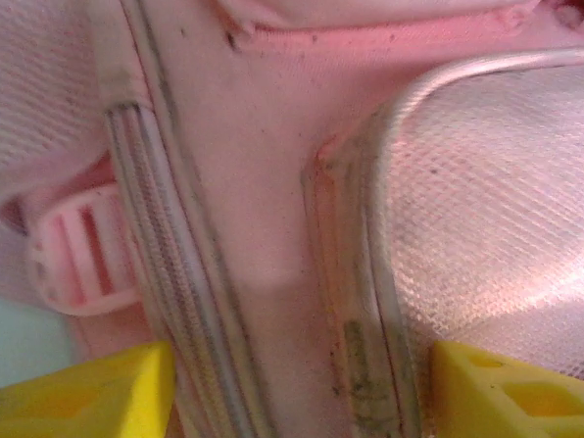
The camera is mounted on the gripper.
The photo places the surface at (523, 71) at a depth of 0.11 metres.
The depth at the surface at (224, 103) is 0.11 metres.
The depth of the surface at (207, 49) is 0.11 metres.
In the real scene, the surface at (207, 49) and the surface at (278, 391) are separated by 0.10 metres, point to point.
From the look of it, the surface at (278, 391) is 0.10 metres from the camera.
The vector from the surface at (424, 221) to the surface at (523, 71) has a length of 0.06 metres.
